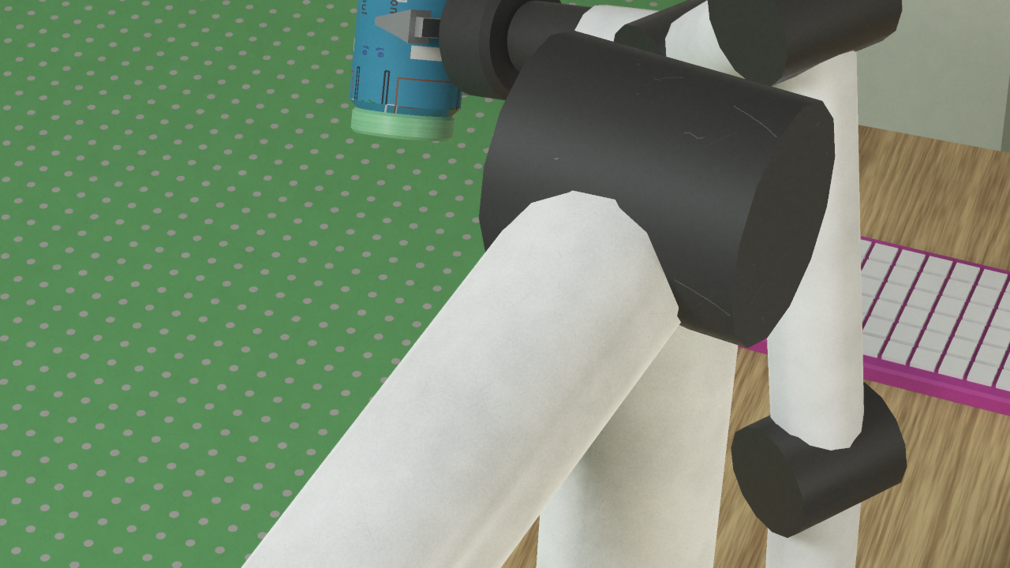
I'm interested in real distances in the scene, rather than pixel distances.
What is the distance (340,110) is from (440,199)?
20.4cm

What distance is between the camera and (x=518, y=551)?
5.613 ft

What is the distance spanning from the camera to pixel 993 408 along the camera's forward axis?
1.797 m

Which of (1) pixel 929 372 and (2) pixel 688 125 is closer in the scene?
(2) pixel 688 125

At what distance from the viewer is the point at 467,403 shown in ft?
3.195

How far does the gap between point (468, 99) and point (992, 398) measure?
146.7 cm

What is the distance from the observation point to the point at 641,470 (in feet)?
3.528

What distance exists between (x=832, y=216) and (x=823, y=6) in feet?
0.398

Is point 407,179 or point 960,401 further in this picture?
point 407,179

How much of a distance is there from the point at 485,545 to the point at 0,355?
195.1 centimetres

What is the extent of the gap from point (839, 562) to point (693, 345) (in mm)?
494

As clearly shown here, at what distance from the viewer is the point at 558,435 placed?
3.236 feet

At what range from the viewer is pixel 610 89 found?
101.9 cm

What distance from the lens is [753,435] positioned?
1.472 m

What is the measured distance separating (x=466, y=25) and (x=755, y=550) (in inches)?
14.37

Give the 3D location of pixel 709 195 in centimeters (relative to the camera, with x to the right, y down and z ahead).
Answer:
(7.3, -3.1, 99.3)

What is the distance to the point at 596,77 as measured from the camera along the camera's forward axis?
3.361 feet

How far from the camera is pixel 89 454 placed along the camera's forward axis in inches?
107.82

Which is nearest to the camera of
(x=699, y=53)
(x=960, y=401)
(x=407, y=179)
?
(x=699, y=53)

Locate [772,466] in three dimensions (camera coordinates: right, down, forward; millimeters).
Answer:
(140, 96, 1467)

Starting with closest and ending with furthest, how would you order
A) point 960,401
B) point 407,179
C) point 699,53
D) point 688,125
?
point 688,125 < point 699,53 < point 960,401 < point 407,179

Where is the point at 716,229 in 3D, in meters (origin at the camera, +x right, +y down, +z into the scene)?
(0.075, -0.019, 0.992)
